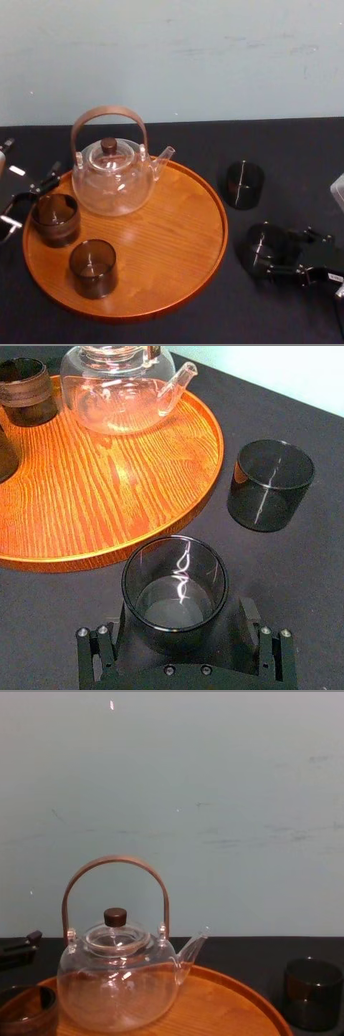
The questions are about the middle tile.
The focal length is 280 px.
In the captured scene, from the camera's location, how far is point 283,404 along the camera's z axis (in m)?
0.404

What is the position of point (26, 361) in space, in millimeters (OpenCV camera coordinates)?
(-188, -202, 364)

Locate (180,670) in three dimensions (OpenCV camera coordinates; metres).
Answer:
(0.004, 0.066, 0.121)

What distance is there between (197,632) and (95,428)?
0.267 m

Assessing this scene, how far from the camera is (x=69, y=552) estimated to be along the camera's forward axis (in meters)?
0.246

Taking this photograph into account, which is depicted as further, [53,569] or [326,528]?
[326,528]

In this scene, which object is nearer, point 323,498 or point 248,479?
point 248,479

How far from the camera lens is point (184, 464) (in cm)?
31.8

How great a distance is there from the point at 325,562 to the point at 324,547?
1.6cm

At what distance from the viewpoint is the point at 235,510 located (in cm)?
26.6

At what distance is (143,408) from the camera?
1.057 ft

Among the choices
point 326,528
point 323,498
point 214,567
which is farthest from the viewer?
point 323,498

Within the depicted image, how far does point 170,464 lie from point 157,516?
7.7 centimetres

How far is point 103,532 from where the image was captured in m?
0.259

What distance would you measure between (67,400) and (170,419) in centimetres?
12.9

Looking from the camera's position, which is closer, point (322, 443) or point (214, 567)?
point (214, 567)

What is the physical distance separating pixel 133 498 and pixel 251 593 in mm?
143

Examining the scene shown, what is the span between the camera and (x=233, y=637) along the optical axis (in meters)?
0.203

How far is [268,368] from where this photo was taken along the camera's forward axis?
16.78 inches

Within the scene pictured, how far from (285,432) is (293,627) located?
25.1 cm

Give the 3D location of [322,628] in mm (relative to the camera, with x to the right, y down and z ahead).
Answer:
(112, 82, 207)

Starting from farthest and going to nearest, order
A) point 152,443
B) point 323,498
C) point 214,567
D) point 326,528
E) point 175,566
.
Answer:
point 152,443 > point 323,498 > point 326,528 > point 175,566 > point 214,567

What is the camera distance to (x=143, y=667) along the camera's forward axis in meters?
0.192
